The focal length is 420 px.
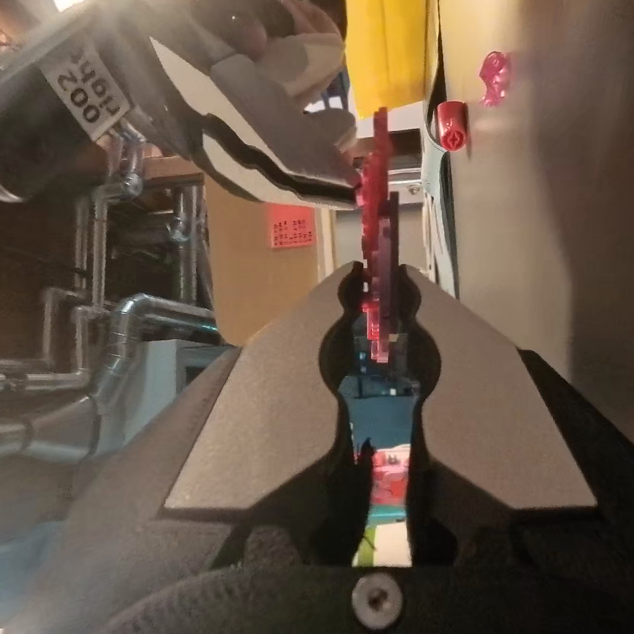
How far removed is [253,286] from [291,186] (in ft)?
1.83

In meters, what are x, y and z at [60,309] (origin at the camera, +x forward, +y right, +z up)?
(3.203, -1.688, 0.056)

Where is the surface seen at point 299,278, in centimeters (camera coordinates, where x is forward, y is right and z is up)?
(67.6, -2.0, 6.0)

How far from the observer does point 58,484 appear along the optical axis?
3053 millimetres

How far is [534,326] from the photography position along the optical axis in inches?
5.15

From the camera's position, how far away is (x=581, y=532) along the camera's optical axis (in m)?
0.06

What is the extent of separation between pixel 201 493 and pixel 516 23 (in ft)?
0.53

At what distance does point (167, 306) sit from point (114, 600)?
140.12 inches

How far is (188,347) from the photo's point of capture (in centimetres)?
338.8

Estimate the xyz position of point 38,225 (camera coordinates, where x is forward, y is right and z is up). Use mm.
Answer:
(3157, -1803, 615)

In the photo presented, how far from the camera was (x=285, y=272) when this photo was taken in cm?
68.8

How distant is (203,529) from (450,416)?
0.04 metres

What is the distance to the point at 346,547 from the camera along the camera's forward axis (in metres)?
0.09

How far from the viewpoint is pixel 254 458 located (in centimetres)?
7.4

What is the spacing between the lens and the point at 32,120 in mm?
211

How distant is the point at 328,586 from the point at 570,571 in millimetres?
32

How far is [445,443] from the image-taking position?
2.82 inches
